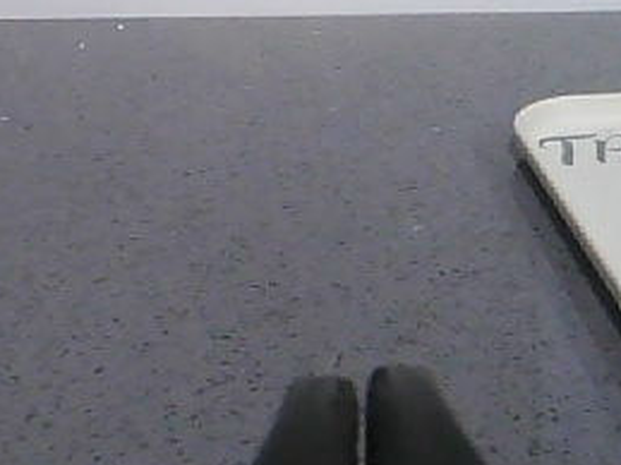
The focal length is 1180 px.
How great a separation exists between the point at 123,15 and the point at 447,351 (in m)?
0.391

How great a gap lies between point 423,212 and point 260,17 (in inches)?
10.57

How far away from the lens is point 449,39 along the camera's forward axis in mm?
631

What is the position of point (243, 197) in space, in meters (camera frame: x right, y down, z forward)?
(-0.025, -0.013, 0.449)

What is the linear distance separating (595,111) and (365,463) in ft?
1.438

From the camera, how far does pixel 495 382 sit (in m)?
0.335

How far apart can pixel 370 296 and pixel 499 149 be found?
0.450 ft

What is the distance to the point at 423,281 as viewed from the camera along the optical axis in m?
0.389

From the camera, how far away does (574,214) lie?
0.408 meters

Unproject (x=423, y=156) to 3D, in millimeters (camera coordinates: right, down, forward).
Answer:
(46, -31, 483)

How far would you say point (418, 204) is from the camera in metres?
0.442

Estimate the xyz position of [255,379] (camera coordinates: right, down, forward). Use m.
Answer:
(-0.015, 0.041, 0.338)

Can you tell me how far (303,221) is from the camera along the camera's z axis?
1.409 ft

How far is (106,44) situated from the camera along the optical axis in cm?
62.1

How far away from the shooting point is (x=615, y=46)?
2.047ft

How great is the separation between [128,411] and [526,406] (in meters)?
0.108

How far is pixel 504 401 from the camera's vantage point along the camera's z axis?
1.076 feet

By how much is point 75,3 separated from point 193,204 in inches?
10.93
